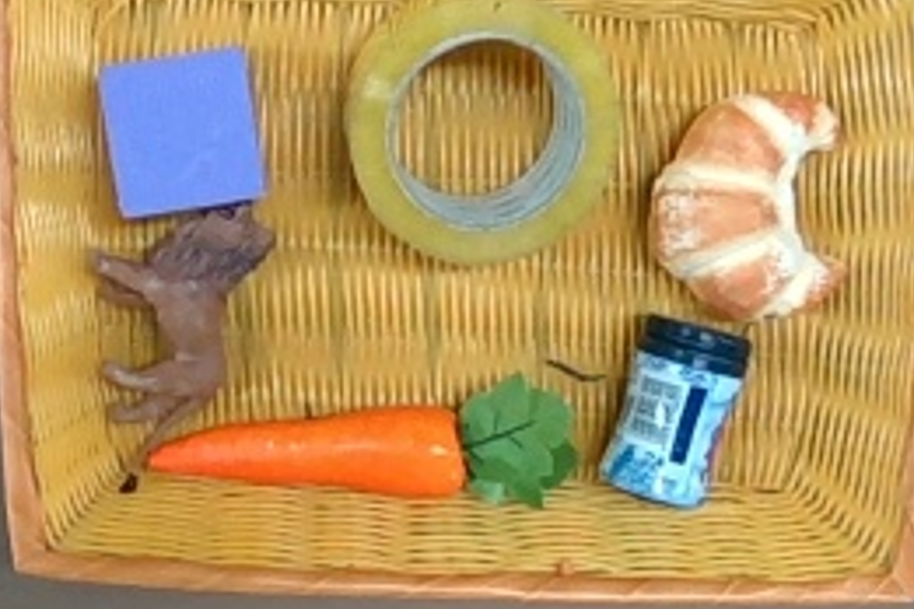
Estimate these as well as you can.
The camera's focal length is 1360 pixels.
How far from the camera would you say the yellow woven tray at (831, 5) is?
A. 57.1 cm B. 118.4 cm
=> A
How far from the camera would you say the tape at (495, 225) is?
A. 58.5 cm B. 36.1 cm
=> A
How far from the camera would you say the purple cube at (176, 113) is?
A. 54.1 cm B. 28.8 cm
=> A
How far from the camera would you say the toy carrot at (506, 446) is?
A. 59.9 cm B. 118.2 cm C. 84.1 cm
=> A
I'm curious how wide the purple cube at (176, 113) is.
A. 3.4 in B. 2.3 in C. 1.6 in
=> B
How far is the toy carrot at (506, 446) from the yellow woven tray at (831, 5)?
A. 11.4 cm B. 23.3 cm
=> B
